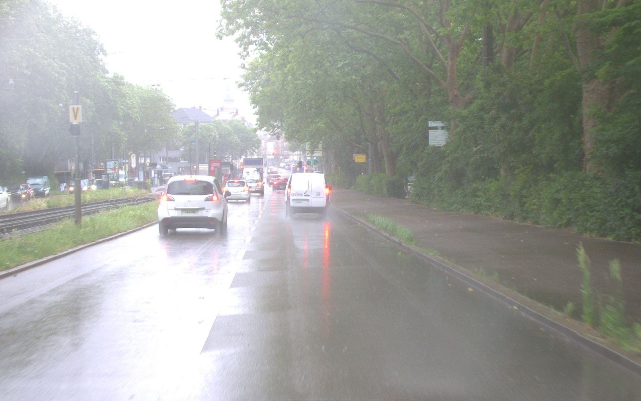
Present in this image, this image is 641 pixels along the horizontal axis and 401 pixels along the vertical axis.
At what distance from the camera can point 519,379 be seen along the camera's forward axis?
8.94 meters

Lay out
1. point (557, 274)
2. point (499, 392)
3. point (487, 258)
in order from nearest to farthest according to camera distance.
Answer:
point (499, 392)
point (557, 274)
point (487, 258)

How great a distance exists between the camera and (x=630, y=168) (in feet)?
82.8

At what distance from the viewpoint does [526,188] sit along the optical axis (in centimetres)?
3333

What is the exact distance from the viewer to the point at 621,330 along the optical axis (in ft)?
33.7

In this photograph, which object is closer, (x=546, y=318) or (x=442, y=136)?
(x=546, y=318)

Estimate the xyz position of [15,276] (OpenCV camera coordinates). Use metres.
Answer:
(-4.68, 1.23, 17.72)

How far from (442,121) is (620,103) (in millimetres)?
25773

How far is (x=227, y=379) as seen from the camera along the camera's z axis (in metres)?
8.85

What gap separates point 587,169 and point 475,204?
11.8 meters

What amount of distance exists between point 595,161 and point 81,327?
13202 millimetres

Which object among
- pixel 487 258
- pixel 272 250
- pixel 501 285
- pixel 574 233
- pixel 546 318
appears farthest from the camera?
pixel 574 233

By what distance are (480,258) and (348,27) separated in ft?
115

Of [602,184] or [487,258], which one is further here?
[602,184]

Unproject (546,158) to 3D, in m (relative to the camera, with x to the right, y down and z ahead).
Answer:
(6.52, -1.06, 32.67)

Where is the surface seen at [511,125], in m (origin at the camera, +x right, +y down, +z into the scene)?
(5.81, -2.12, 34.42)

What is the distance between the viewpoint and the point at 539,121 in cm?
3214

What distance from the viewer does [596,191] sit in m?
26.7

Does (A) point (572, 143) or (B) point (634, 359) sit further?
(A) point (572, 143)

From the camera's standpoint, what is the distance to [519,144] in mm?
35865

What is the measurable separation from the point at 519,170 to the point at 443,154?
9.55m

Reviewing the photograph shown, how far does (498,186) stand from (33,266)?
22.5 m

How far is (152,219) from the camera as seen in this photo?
36.5 meters
